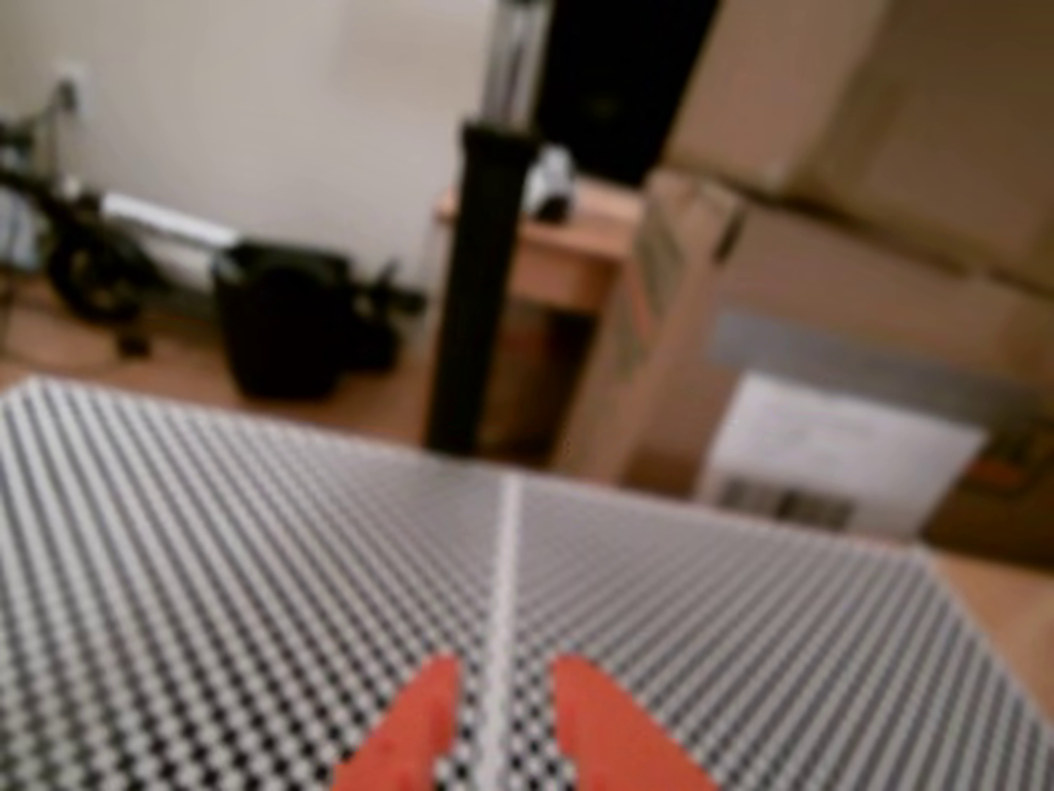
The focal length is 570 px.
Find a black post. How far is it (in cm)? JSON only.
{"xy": [499, 155], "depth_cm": 26.7}
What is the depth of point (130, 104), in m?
1.27
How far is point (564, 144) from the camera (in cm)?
112.9
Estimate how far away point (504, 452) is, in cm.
123.1
